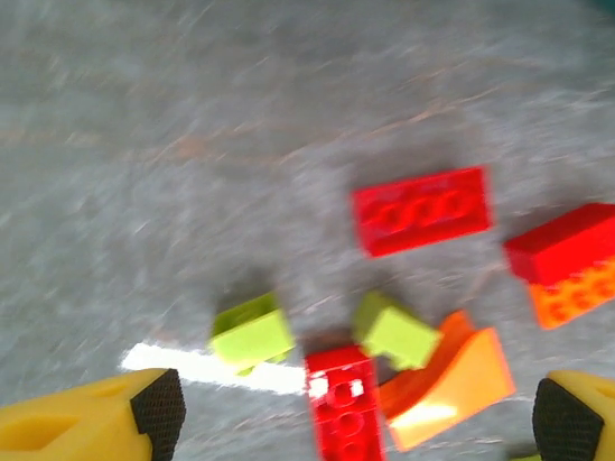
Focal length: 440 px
Operator: A curtain is lowered over the photo from its top edge. Which of the lime brick located at column 393, row 332 or the red brick located at column 343, row 442 gets covered first?
Robot: the lime brick
Operator: For a loop over y counting up from 0 in top-left-origin pixel coordinates, which is reached first, the lime brick located at column 393, row 332 or the red brick located at column 343, row 442?
Robot: the lime brick
Operator: If the orange wedge were pushed sideways until it fit snugly against the red brick located at column 343, row 442, which way would it travel in the photo, left or right?
Robot: left
Operator: If you push the orange wedge sideways from its left side, as seen from the camera, does it move toward the gripper or away from the gripper?
Robot: away from the gripper
